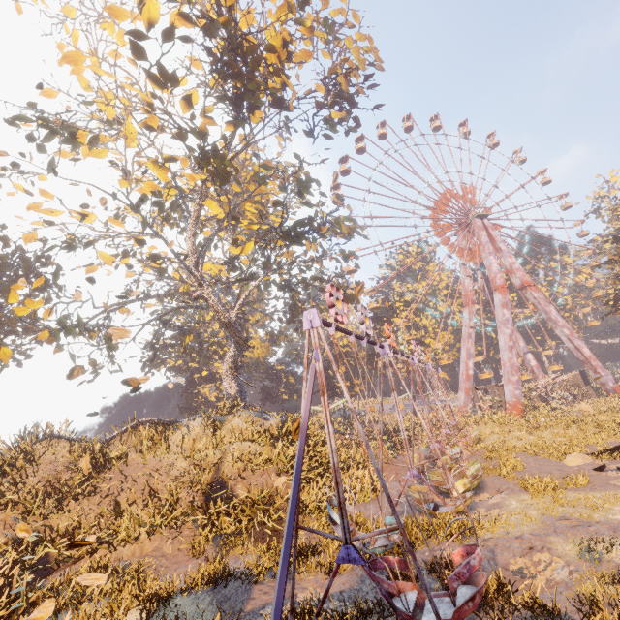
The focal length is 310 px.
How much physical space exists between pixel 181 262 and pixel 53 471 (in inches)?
470

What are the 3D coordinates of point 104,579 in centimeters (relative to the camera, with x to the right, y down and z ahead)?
(-257, 336, 387)

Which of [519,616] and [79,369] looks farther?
[79,369]

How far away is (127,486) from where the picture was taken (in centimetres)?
1391

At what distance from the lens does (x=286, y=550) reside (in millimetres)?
4062

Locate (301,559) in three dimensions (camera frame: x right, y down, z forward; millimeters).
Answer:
(-239, 7242, 9000)

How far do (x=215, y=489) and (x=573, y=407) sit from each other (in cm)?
3627

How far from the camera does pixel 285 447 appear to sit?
16.1 metres

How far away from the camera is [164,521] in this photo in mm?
12164

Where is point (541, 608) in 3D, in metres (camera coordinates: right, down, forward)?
(4.31, 5.58, 5.79)

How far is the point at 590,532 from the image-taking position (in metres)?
8.31

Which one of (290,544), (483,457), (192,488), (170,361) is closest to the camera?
(290,544)

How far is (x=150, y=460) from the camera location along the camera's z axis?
49.2 ft

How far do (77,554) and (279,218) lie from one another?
2095cm

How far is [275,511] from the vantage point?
41.1 ft

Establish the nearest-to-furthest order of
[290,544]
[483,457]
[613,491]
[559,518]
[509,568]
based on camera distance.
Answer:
1. [290,544]
2. [509,568]
3. [559,518]
4. [613,491]
5. [483,457]

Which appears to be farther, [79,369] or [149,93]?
[149,93]

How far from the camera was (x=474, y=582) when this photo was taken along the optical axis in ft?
20.3

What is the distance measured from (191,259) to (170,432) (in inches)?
430

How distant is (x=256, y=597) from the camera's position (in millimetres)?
7695

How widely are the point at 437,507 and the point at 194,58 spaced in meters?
23.1

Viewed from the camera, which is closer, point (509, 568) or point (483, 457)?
point (509, 568)

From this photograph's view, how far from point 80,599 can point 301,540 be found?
6169 millimetres
